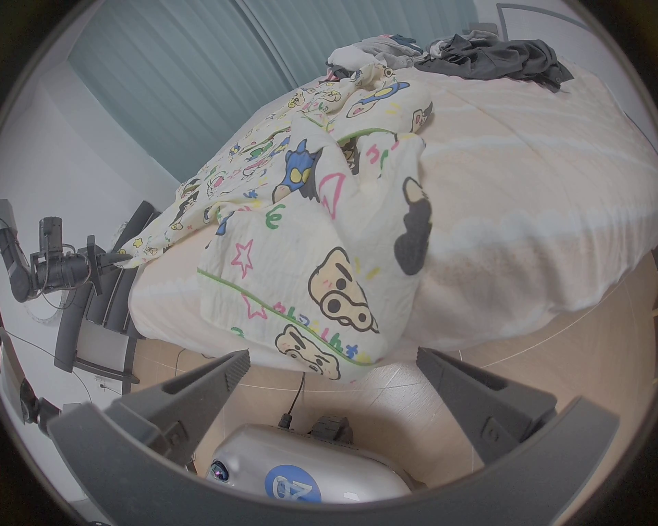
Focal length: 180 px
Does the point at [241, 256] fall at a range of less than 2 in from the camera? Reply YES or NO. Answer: NO.
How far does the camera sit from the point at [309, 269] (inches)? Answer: 4.1 in.
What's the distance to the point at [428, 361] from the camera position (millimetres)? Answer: 77 mm.
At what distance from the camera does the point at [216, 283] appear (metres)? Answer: 0.119 m.
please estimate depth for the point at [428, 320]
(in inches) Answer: 3.6 in.
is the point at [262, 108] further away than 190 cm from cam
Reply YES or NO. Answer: NO.
